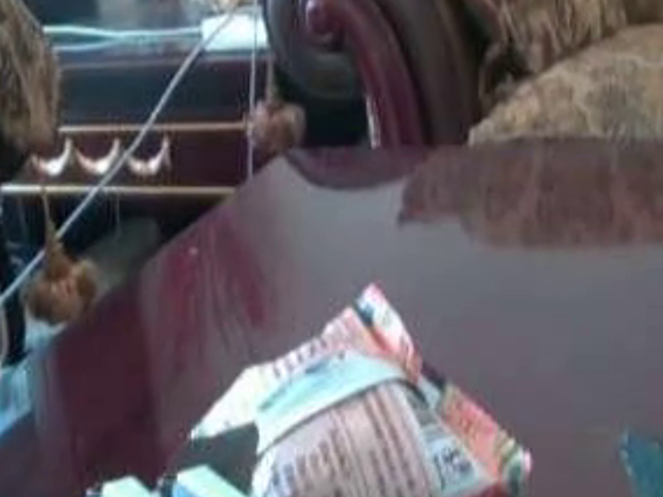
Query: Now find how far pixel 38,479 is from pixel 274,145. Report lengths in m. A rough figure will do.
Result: 0.88 m
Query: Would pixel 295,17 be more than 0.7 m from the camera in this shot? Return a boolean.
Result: true
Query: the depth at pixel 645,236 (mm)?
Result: 462 mm
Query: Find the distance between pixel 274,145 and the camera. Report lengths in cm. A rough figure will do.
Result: 119 cm
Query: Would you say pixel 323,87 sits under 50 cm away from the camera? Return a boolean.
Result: false
